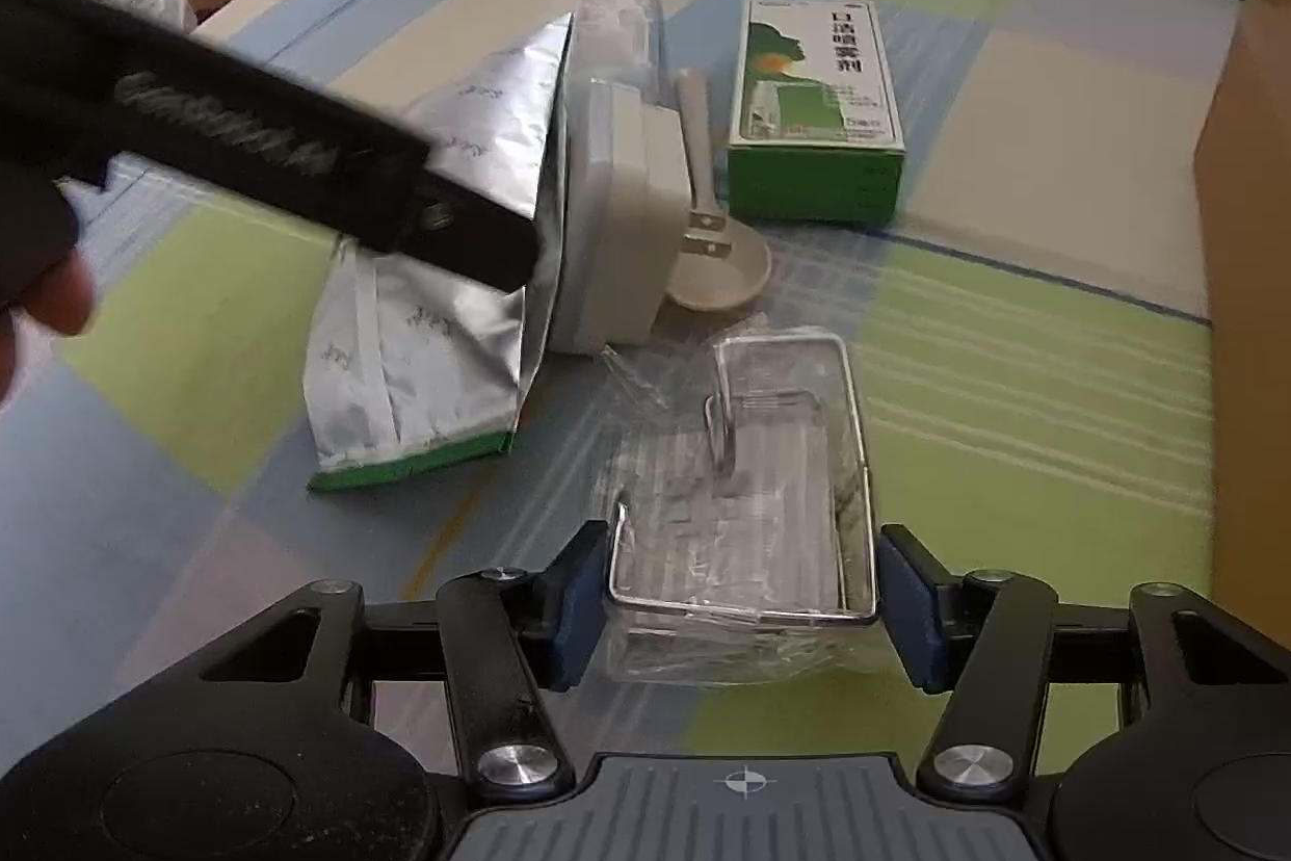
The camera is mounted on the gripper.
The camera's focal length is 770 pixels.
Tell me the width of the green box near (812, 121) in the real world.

5.2 cm.

